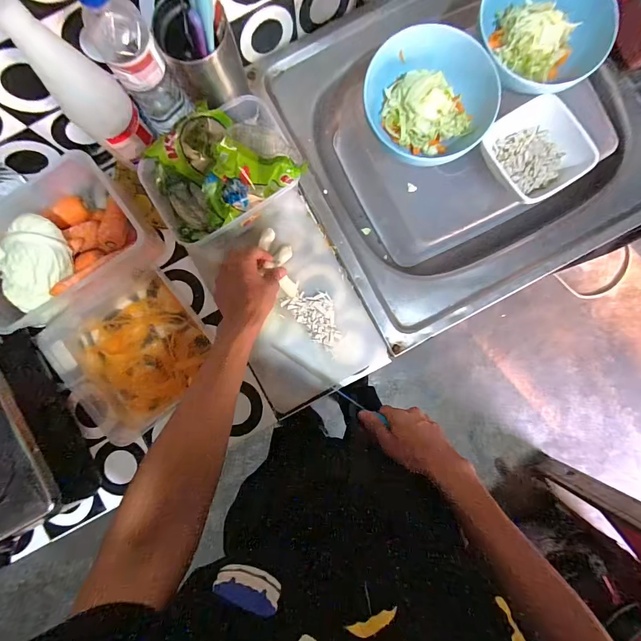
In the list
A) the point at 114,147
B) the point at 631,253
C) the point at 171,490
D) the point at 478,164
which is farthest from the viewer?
the point at 631,253

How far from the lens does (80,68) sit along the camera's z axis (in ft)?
1.20

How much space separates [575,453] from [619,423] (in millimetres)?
204

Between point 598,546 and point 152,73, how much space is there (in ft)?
5.82

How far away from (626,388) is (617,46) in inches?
50.49

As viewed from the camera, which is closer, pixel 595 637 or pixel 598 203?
pixel 595 637

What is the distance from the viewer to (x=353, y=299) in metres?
0.54

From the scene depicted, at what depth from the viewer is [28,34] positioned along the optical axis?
0.32m

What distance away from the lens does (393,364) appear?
4.360 feet

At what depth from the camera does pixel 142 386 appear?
527 millimetres

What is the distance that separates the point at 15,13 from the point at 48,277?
0.887 ft

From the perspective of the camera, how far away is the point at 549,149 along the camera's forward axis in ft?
1.55

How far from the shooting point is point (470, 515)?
398 millimetres

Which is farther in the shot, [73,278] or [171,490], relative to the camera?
[73,278]

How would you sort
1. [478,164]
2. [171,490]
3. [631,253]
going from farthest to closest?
1. [631,253]
2. [478,164]
3. [171,490]

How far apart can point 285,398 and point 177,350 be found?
180 millimetres

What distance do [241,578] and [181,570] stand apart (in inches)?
1.89

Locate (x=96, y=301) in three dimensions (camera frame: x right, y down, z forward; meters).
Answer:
(-0.337, -0.029, 0.523)

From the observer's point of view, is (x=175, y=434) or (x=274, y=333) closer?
(x=175, y=434)

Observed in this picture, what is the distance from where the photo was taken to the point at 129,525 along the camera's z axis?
266mm

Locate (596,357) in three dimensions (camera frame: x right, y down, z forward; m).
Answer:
(1.047, 0.140, 1.316)

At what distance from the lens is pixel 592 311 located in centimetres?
128.7

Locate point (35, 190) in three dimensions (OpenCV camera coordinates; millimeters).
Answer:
(-412, -187, 502)
